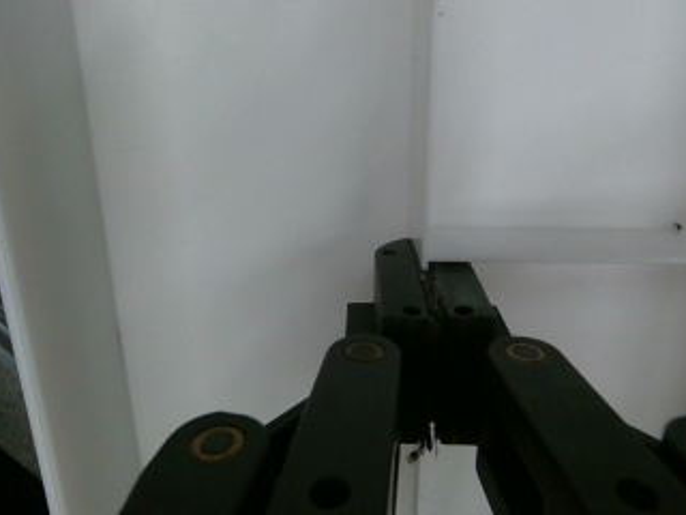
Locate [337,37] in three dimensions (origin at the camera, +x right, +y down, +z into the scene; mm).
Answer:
(-1, -69, 146)

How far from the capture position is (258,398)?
0.188 m

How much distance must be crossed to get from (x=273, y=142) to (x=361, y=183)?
33 mm

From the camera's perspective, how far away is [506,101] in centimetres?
15.0

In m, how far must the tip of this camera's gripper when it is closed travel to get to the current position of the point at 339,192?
0.064

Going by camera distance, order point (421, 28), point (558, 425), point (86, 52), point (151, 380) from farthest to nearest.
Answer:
point (151, 380), point (86, 52), point (421, 28), point (558, 425)

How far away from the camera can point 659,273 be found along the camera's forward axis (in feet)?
0.530

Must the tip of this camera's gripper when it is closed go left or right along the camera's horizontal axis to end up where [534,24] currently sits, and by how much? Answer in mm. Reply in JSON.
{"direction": "right", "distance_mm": 41}

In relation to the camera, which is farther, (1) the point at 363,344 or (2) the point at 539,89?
(2) the point at 539,89

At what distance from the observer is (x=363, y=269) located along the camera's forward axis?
0.562ft

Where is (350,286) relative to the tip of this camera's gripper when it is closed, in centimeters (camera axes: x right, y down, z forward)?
(-1.5, 0.3, 6.1)

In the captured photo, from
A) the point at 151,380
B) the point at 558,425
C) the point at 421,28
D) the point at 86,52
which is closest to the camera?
the point at 558,425

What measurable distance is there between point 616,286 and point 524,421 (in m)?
0.131

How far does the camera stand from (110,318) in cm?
18.0

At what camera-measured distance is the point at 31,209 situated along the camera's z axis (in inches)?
5.07

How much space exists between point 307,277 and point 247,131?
0.182 ft

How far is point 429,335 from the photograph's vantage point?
0.081 metres

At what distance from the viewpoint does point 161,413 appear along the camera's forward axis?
0.636 feet

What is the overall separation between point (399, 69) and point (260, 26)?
0.045 meters

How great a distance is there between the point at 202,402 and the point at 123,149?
0.101m

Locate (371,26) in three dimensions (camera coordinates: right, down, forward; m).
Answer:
(0.009, -0.071, 0.144)

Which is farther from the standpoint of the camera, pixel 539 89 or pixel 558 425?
pixel 539 89

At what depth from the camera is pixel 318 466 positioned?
0.051 m

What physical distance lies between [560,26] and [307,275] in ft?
0.385

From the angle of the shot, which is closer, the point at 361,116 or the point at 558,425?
the point at 558,425

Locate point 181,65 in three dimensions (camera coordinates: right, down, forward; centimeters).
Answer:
(-5.2, -6.2, 15.4)

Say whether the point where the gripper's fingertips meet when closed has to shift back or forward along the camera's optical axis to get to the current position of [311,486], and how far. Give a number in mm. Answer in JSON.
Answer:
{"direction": "back", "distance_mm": 63}
